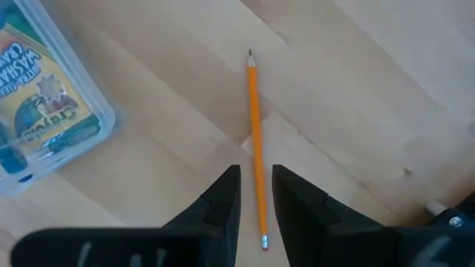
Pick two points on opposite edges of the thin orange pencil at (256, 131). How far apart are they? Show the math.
Actual size ≈ 19.6 cm
Edge pixels: (250, 50), (265, 251)
Apparent size = √((265 − 250)² + (251 − 50)²) = 202 px
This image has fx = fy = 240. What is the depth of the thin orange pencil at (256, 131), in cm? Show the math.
Distance from the camera = focal length × actual size ÷ apparent size = 240 × 19.6 ÷ 202 = 23.3 cm
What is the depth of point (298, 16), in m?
0.198
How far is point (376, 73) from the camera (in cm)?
20.5
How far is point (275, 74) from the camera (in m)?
0.209
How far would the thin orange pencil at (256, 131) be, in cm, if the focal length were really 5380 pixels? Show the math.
Distance from the camera = focal length × actual size ÷ apparent size = 5380 × 19.6 ÷ 202 = 522.0 cm
